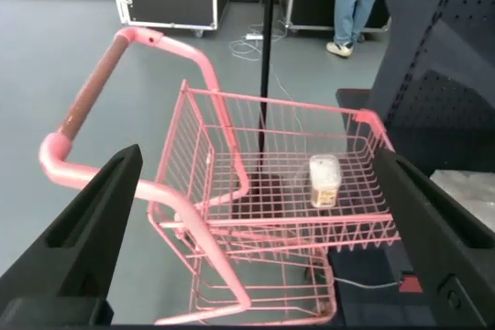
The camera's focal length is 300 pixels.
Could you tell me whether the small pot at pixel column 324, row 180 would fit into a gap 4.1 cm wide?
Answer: no
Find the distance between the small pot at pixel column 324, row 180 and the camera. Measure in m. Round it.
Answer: roughly 0.63 m
